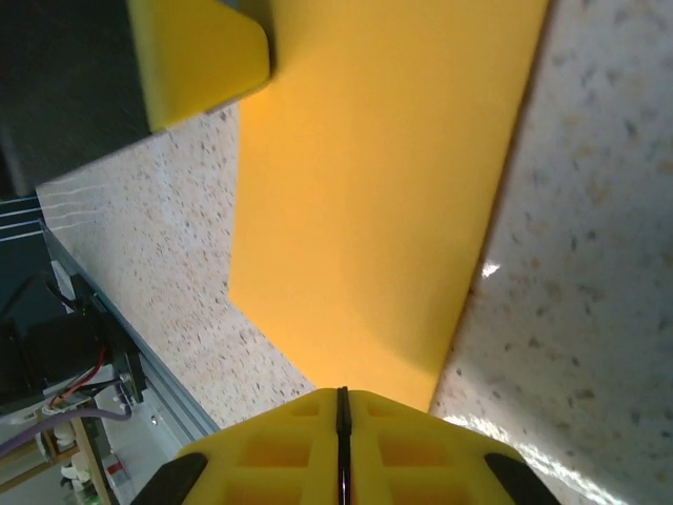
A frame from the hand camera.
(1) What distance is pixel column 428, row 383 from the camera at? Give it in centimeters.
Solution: 10.9
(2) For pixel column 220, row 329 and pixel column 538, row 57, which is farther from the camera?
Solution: pixel column 220, row 329
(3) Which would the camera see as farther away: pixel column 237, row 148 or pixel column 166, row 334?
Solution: pixel column 166, row 334
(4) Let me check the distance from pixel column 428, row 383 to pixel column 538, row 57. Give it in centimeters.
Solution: 7.9
